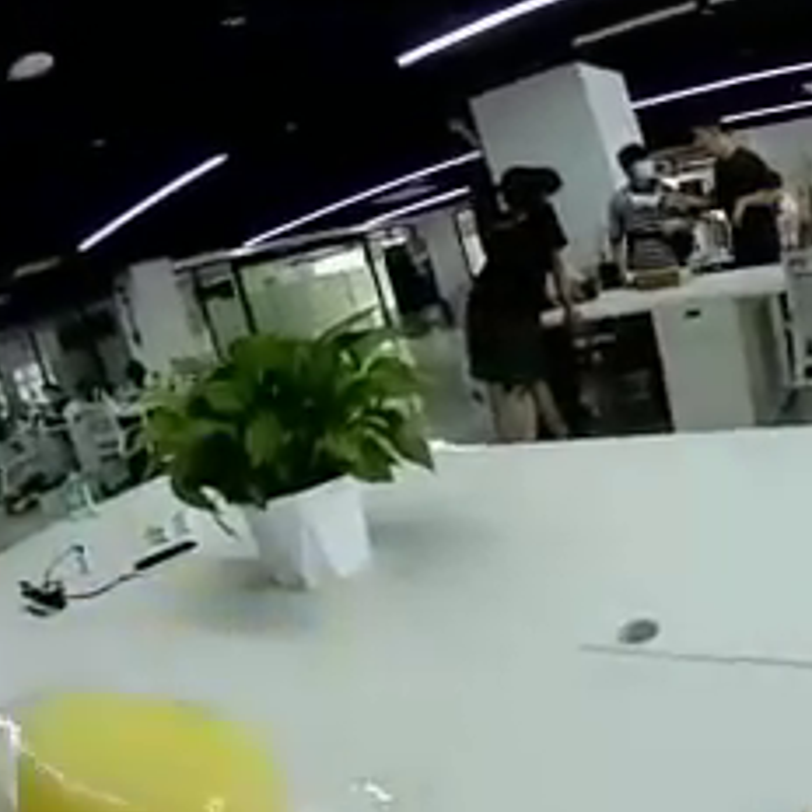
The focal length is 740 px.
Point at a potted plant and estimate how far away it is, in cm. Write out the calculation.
Position in the image: (292, 421)
Edge pixels: (241, 507), (386, 336)
Apparent span = sqrt((386 - 241)^2 + (507 - 336)^2) = 224 px
True span: about 27.3 cm
Depth = focal length * true span / apparent span = 740 * 27.3 / 224 = 90.2 cm
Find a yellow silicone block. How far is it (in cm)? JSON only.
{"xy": [152, 803], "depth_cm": 16.6}
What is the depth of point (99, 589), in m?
1.192
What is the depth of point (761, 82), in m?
4.773
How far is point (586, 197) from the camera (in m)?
5.132
